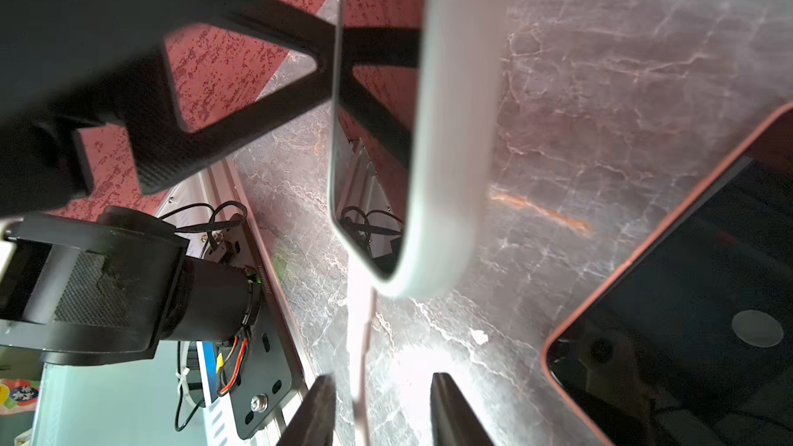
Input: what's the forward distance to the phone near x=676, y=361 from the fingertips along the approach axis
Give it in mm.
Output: Something like 21 millimetres.
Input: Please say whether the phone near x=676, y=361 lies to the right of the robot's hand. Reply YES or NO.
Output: YES.
